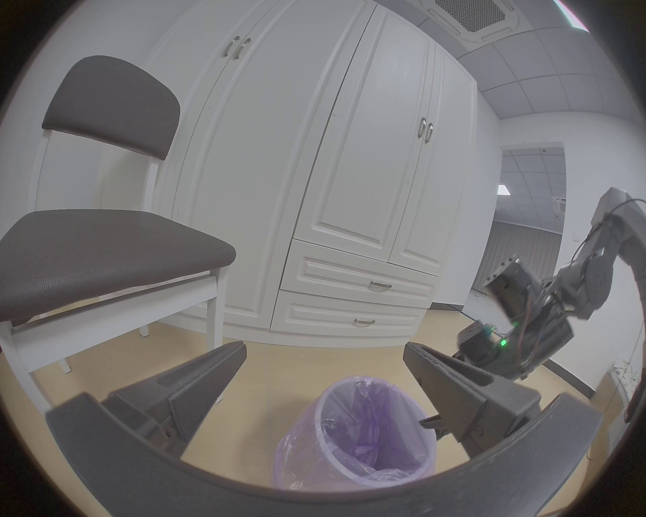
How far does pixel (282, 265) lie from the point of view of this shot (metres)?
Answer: 0.583 m.
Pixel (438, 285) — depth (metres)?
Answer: 0.830 m.
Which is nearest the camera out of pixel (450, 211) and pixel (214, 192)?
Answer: Pixel (214, 192).
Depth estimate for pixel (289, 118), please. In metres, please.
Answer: 0.456 m.
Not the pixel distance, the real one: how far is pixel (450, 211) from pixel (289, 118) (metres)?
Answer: 0.812 m.
